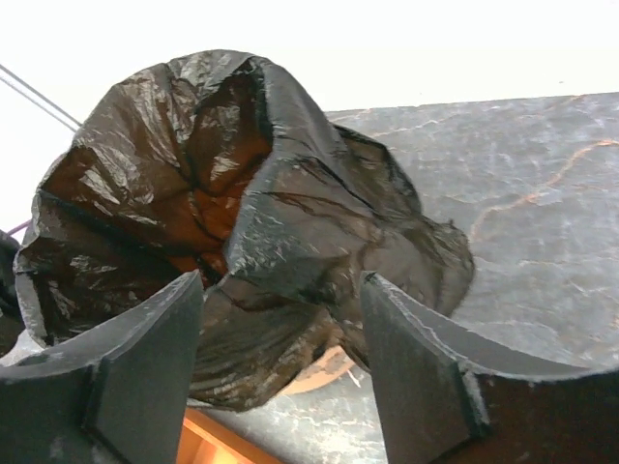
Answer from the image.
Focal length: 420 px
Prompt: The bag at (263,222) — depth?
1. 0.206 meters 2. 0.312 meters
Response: 1.

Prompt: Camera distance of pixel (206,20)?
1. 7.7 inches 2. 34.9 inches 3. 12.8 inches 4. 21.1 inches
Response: 4.

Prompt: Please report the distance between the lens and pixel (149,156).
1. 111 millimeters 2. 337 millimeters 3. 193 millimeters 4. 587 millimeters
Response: 2.

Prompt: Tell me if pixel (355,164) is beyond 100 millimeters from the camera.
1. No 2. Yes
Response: 2.

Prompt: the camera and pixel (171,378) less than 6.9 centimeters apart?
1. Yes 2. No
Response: 2.

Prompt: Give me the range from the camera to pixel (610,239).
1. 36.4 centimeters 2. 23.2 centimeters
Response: 1.

